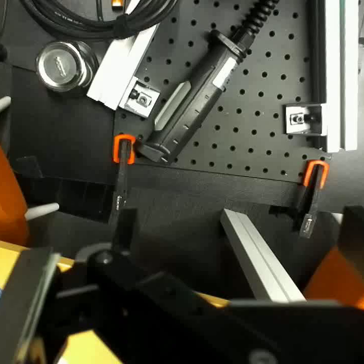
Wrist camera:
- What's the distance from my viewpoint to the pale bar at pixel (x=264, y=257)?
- about 44.8 in
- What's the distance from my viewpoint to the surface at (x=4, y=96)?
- about 56.6 in
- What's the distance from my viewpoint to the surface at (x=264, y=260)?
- about 44.4 in
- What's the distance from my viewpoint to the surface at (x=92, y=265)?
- about 4.3 in
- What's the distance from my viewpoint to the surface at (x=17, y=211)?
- about 38.4 in
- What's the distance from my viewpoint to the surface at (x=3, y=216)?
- about 35.3 in
